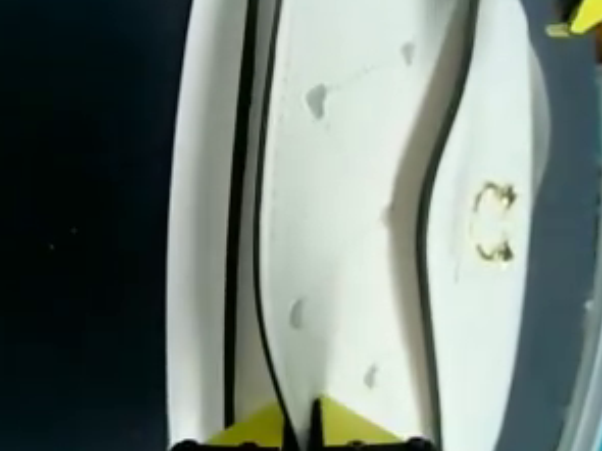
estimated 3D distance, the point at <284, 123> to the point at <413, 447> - 7.7 centimeters
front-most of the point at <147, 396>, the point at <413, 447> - the point at <413, 447>
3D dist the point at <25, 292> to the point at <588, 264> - 44.2 centimeters
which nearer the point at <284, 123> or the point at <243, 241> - the point at <284, 123>
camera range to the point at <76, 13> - 10.1 centimeters
